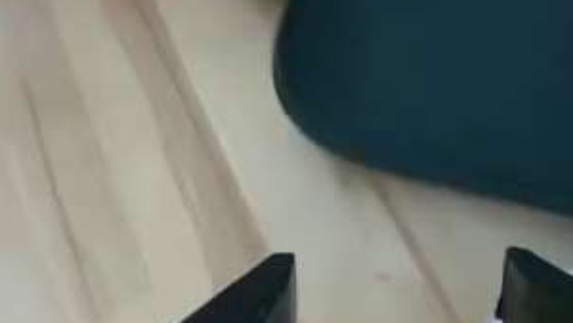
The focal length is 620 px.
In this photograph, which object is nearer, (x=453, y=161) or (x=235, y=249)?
(x=453, y=161)

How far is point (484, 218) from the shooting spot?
0.631 ft

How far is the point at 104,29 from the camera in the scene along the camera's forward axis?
0.274 metres

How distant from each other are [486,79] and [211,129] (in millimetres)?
108

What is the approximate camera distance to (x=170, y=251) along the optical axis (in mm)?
234

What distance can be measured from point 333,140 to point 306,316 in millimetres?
62

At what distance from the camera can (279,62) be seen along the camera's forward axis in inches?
7.95

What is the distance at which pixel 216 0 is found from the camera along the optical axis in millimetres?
255

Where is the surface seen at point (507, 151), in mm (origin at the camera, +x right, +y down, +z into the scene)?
(62, -3, 170)

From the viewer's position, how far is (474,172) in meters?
0.172

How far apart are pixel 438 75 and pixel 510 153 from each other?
0.033 metres

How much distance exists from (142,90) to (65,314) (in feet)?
0.305

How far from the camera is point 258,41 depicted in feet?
0.794

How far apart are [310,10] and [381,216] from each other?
72mm

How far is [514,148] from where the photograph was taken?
0.169 m

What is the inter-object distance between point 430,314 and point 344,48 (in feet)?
0.290

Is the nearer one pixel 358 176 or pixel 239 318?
pixel 239 318

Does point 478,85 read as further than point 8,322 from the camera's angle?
No

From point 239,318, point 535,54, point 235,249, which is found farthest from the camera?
point 235,249

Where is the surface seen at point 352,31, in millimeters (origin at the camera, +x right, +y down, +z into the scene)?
(21, -41, 197)

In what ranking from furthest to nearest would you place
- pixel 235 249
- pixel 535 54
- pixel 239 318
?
pixel 235 249 > pixel 535 54 > pixel 239 318

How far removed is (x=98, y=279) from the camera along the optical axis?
244 mm

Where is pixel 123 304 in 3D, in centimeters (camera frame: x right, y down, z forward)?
(-6.1, 5.4, 23.7)
